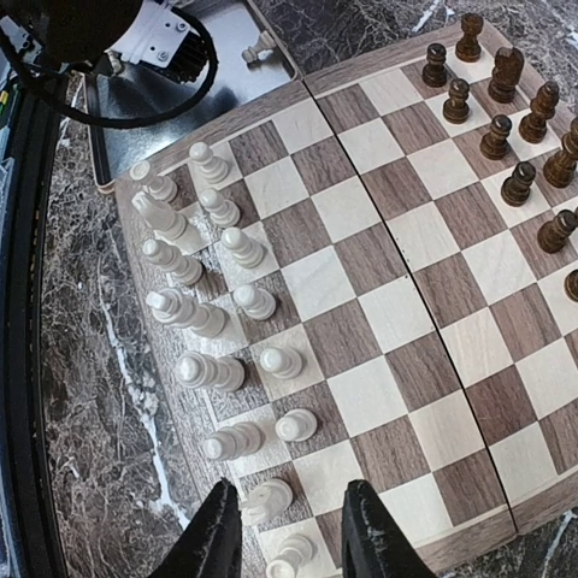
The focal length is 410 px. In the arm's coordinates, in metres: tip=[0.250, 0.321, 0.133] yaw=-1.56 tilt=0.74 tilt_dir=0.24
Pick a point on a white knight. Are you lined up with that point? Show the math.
White knight: pixel (269, 496)
Going straight down, the gripper lands at: (333, 452)
Gap right in the picture ≈ -0.024 m
Gap up in the picture ≈ -0.017 m
Picture right, in the arm's axes = (cos(yaw), sin(yaw)) = (cos(-1.56), sin(-1.56)) = (0.011, -1.000)
Picture up, in the arm's axes = (-sin(yaw), cos(yaw)) = (1.000, 0.011)
Move = gap right × picture right + gap up × picture up = -0.024 × (0.011, -1.000) + (-0.017) × (1.000, 0.011) = (-0.017, 0.024) m
Target = tip + move = (0.250, 0.321) + (-0.017, 0.024) = (0.233, 0.345) m
Length of the move = √((-0.017)² + 0.024²) = 0.029 m
Lined up (within 0.02 m)? 0.029 ≥ 0.02, so no
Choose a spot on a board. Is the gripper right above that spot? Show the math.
Board: pixel (397, 312)
Going straight down, the gripper lands at: (333, 452)
Gap right in the picture ≈ 0.033 m
Gap up in the picture ≈ 0.066 m
Picture right, in the arm's axes = (cos(yaw), sin(yaw)) = (cos(-1.56), sin(-1.56)) = (0.011, -1.000)
Picture up, in the arm's axes = (-sin(yaw), cos(yaw)) = (1.000, 0.011)
Move = gap right × picture right + gap up × picture up = 0.033 × (0.011, -1.000) + 0.066 × (1.000, 0.011) = (0.066, -0.032) m
Target = tip + move = (0.250, 0.321) + (0.066, -0.032) = (0.316, 0.289) m
Length of the move = √(0.066² + (-0.032)²) = 0.073 m
Lined up (within 0.02 m)? 0.073 ≥ 0.02, so no
